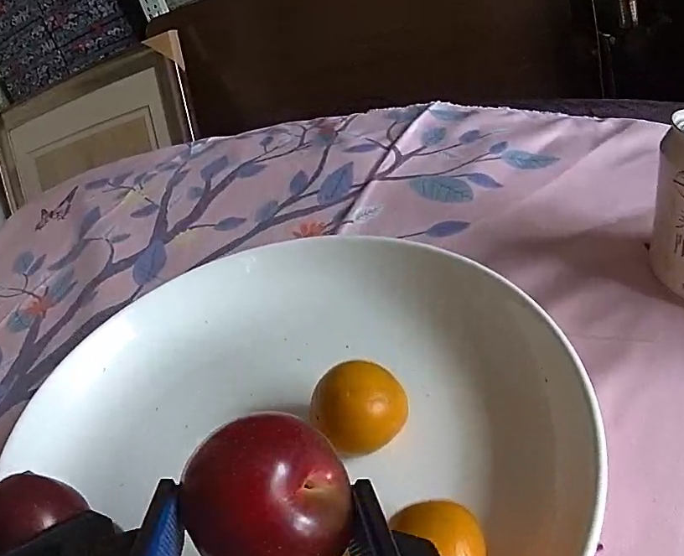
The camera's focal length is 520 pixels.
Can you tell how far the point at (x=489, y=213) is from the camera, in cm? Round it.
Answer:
~33cm
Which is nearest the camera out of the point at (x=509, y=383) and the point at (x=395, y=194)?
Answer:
the point at (x=509, y=383)
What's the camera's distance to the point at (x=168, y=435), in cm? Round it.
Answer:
~23cm
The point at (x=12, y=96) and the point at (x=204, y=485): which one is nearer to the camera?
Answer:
the point at (x=204, y=485)
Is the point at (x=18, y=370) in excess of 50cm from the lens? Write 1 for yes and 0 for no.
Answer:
0
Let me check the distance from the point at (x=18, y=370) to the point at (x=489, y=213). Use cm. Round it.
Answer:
~34cm
